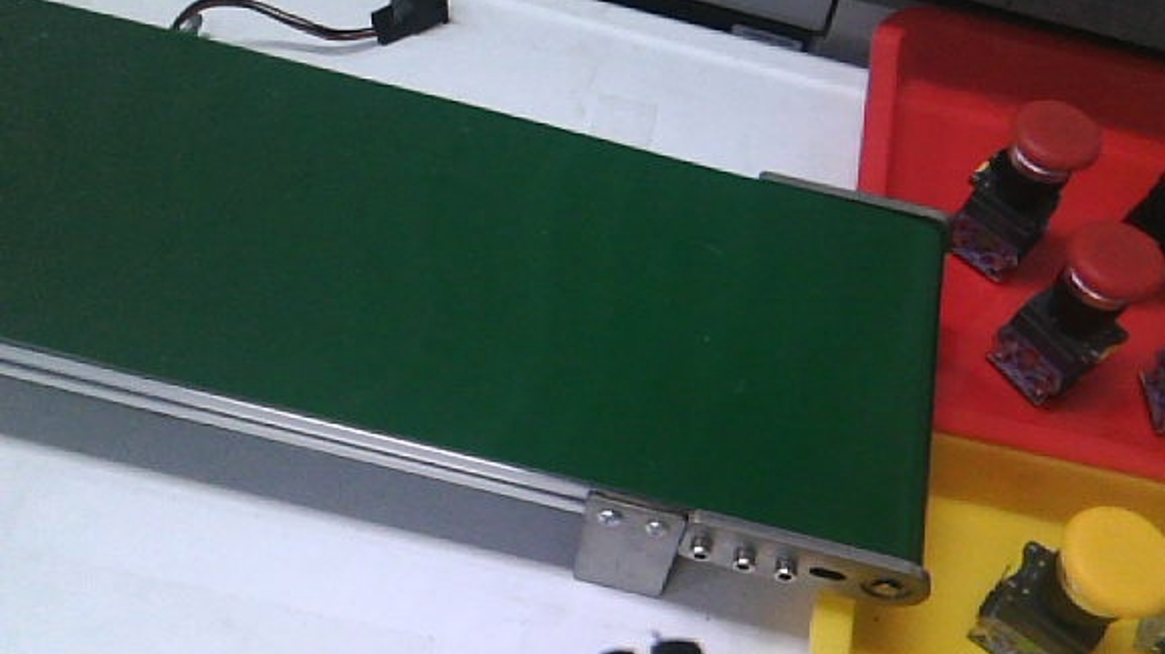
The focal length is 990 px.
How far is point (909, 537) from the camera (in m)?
0.322
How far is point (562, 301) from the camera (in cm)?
35.3
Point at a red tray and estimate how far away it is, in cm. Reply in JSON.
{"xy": [954, 73], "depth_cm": 52.5}
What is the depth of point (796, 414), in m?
0.341
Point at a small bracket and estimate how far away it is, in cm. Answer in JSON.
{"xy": [630, 537], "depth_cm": 33.5}
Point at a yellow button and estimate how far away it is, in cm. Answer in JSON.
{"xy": [1115, 558], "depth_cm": 31.8}
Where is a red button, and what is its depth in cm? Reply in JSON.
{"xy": [1056, 134], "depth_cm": 41.4}
